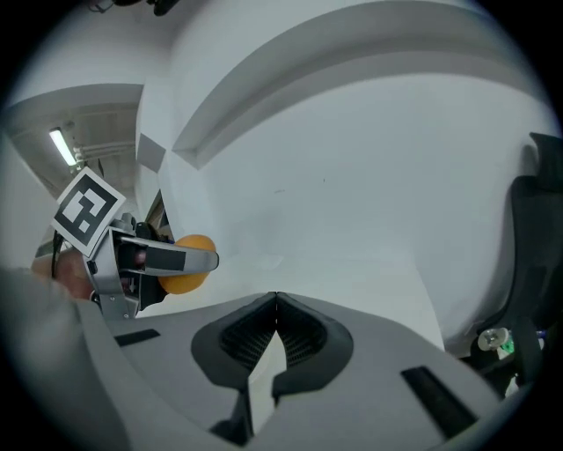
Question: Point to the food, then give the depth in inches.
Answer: (184, 283), 5.1 inches

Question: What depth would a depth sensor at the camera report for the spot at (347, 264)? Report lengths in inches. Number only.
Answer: 16.3

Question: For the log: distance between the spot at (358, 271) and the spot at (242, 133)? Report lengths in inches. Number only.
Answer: 27.9

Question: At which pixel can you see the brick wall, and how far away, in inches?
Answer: no brick wall visible

